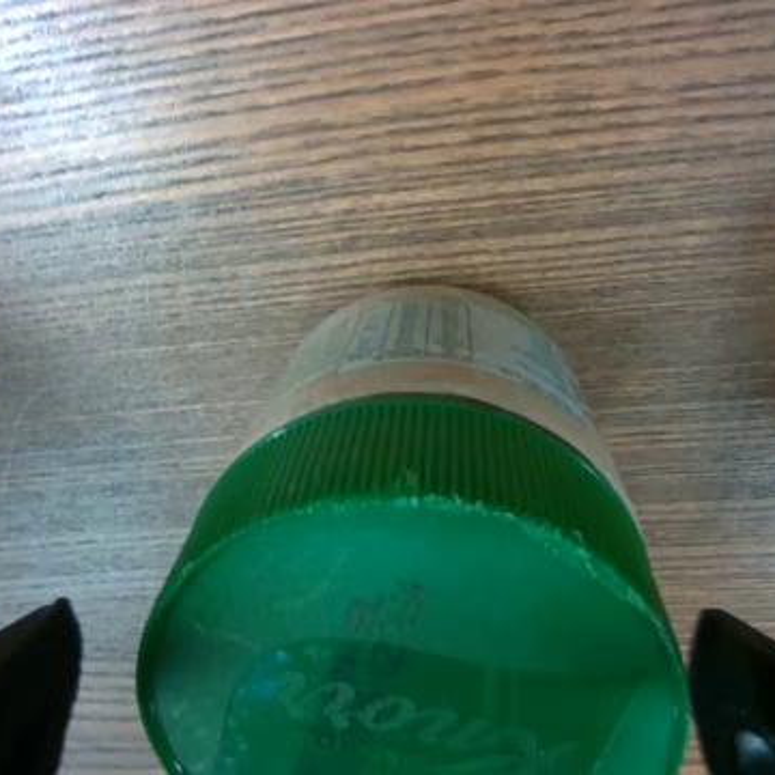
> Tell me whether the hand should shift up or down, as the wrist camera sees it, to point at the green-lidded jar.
up
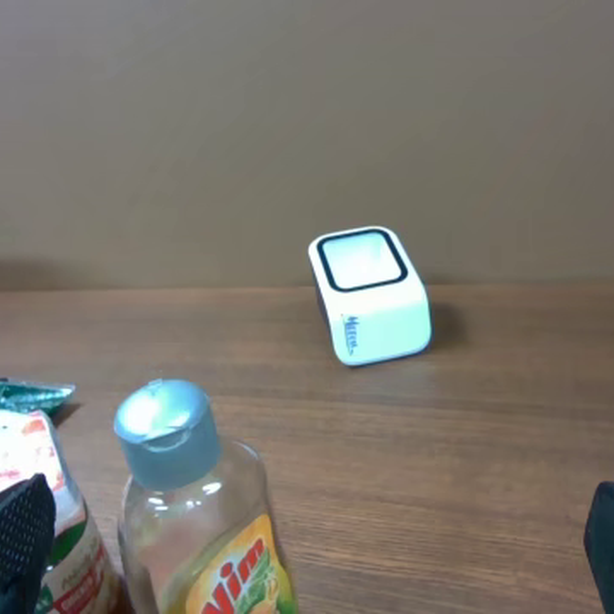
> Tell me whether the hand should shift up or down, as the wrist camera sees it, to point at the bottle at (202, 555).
down
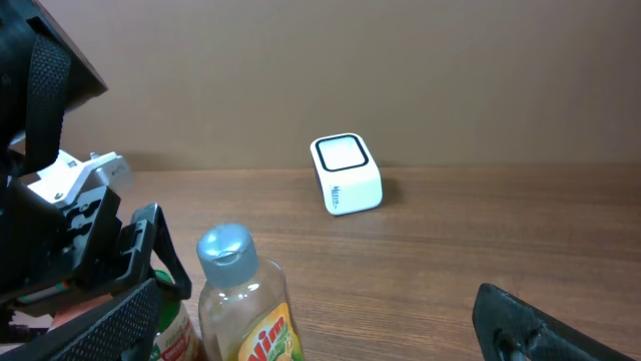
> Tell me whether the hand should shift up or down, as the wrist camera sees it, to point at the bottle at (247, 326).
down
